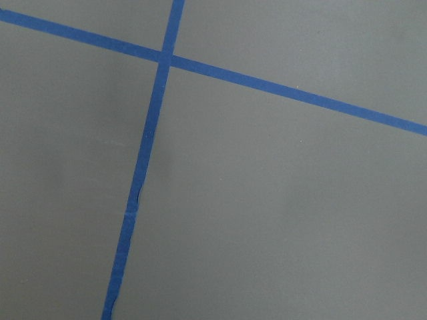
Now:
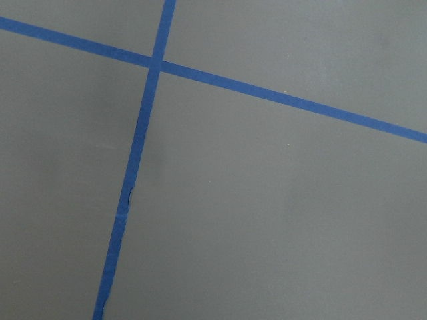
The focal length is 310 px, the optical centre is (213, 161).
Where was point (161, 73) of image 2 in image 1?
[170, 67]
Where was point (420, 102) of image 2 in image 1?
out of view
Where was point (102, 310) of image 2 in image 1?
[111, 310]
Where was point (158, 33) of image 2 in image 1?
[168, 27]
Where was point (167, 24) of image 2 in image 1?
[177, 17]
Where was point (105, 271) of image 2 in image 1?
[114, 271]
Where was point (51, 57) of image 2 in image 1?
[59, 51]
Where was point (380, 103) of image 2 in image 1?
[395, 99]
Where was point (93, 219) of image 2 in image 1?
[101, 217]
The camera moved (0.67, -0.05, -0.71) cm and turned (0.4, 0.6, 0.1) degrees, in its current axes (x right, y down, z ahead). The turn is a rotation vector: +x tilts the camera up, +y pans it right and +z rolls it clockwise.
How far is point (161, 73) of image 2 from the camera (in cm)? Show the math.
In image 1: (170, 67)
Lens distortion: small
With the camera's turn undone = (170, 67) rotated by (-0.4, -0.6, -0.1) degrees = (167, 69)
Shift in x = 167 - 161 = 6 px, too small to triangulate
Estimated depth: about 27.8 cm
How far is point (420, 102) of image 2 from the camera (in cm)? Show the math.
In image 1: out of view, so can't triangulate
Estimated depth: about 32.9 cm
